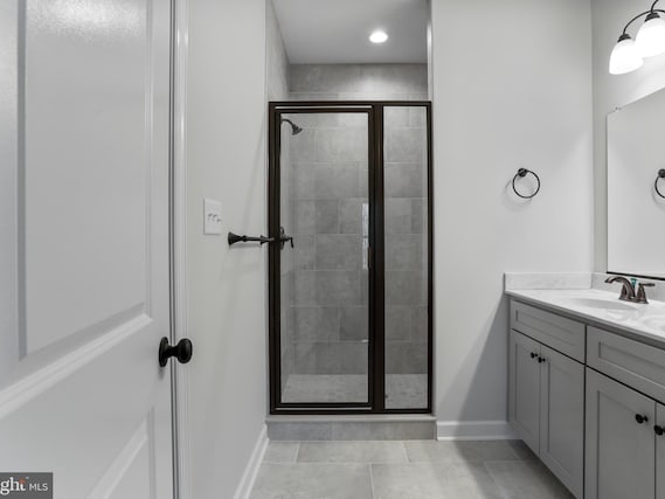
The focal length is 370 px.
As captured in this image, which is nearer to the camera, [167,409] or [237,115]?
[167,409]

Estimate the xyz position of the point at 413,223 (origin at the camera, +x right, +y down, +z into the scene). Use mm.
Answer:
(525, -167, 2365)

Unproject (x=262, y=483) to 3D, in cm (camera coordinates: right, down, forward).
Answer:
(-34, 116, 183)

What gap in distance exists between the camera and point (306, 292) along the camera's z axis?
2.41m

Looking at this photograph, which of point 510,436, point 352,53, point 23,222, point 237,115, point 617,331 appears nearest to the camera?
point 23,222

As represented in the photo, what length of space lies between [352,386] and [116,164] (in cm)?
208

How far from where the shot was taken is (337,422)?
7.30 ft

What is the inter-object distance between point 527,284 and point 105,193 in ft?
7.48

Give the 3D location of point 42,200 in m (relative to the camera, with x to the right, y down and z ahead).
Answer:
(-0.35, -0.06, 0.45)

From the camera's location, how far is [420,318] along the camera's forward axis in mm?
2371

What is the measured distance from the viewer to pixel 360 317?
236cm

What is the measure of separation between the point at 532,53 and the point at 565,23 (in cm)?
27

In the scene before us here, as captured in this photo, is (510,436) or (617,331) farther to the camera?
(510,436)

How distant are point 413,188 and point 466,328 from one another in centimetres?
94

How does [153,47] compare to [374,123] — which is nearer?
[153,47]

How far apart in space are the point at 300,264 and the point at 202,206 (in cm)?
126

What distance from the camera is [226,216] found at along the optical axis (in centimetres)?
147

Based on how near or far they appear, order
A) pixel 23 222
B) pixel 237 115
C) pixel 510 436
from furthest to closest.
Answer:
pixel 510 436, pixel 237 115, pixel 23 222

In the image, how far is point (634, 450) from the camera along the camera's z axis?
49.0 inches

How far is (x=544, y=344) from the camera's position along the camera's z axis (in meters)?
1.82

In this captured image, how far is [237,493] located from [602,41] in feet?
10.2

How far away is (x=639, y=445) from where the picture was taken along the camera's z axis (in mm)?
1217

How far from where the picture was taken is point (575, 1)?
7.31 ft
